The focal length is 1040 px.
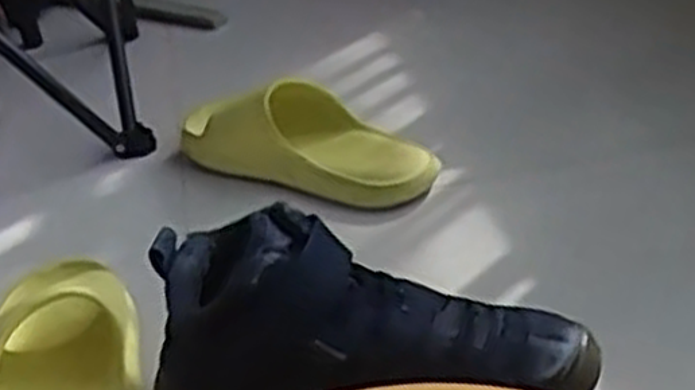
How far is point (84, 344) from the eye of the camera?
2.360 ft

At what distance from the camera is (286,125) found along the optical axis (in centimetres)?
95.9

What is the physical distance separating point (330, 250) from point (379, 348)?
0.221 ft

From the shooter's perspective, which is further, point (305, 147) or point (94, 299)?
point (305, 147)

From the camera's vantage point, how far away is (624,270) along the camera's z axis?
1.86 meters

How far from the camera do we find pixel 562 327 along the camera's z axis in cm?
64.2

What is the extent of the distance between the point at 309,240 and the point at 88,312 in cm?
18.8

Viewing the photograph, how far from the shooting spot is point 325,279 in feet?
2.06

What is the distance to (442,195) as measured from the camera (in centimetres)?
88.9

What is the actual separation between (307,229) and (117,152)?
1.576ft

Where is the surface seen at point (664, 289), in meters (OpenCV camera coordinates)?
(0.529, 0.158, 1.770)

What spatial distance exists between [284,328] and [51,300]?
207 mm

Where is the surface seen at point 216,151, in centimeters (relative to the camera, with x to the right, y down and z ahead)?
(-12.6, -4.2, 99.8)

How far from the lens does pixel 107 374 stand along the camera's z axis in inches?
27.55

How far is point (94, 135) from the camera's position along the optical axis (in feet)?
3.53

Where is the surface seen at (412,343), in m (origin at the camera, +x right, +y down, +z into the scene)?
(0.039, 0.089, 0.631)

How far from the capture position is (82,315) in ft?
2.40

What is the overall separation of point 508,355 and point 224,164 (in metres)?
0.43

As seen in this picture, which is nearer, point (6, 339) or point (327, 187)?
point (6, 339)

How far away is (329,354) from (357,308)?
0.03 m

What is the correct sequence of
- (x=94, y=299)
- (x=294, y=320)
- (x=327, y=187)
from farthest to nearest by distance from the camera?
(x=327, y=187)
(x=94, y=299)
(x=294, y=320)

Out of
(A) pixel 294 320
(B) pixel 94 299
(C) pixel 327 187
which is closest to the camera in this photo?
(A) pixel 294 320
